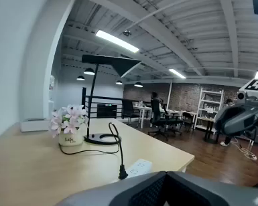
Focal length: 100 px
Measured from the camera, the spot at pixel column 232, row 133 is 0.13 m away.
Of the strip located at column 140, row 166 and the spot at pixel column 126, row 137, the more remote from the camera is the spot at pixel column 126, row 137.
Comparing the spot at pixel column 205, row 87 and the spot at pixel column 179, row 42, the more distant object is the spot at pixel column 205, row 87.
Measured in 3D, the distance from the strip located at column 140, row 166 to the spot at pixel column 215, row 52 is 3.45 m.
